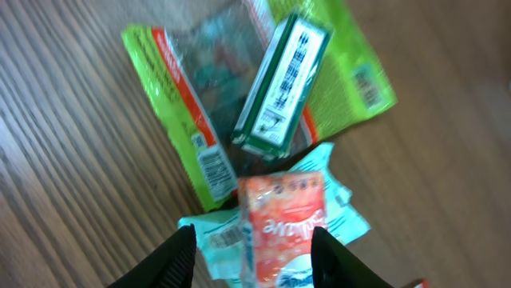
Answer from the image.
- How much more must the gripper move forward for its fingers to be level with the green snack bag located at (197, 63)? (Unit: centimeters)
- 10.8 cm
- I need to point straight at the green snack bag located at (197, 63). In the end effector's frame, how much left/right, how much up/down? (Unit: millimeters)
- left: 38 mm, up: 48 mm
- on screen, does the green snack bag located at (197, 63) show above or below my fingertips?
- above
